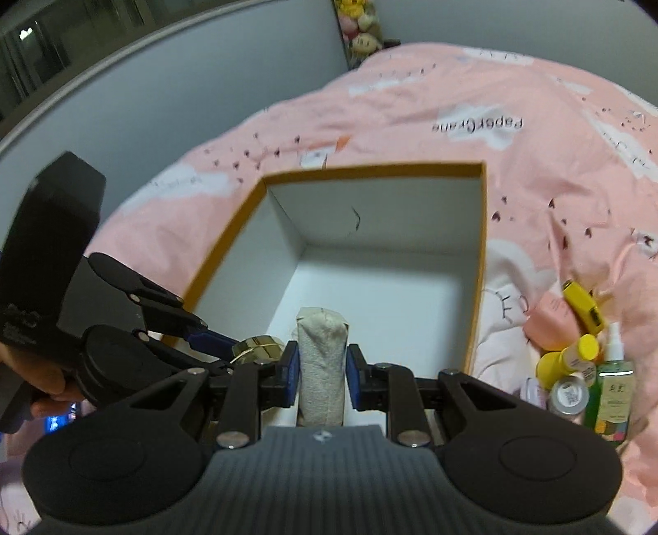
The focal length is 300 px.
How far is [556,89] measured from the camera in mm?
375

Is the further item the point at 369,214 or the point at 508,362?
the point at 369,214

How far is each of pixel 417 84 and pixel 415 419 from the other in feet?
2.090

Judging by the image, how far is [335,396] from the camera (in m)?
0.126

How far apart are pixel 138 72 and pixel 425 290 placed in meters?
1.275

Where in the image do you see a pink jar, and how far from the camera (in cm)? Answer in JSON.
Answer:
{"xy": [551, 321], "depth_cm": 22.4}

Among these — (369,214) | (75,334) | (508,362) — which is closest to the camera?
(75,334)

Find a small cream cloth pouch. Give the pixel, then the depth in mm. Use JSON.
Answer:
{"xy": [321, 350], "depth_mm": 129}

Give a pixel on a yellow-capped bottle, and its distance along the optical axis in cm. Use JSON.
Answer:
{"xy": [570, 358], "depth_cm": 18.5}

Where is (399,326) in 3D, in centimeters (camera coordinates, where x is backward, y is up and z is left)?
(-26.8, -4.3, -6.7)

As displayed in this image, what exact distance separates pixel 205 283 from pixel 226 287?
0.025 m

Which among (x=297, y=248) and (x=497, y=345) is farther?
(x=297, y=248)

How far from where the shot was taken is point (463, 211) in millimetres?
234

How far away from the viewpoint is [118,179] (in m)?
0.978

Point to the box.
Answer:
(479, 264)

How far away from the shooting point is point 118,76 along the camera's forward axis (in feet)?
2.591

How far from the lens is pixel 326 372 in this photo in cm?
12.7

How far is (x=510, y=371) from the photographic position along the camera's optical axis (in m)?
0.210

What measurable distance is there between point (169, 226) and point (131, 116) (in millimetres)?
987

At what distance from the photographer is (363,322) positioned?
283mm

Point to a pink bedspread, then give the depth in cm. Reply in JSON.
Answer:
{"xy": [411, 103], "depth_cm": 50.7}

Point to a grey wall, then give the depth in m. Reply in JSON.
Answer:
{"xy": [165, 91], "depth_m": 0.975}

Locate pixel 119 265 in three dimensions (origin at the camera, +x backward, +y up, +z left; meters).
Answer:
(-0.180, 0.008, 0.139)
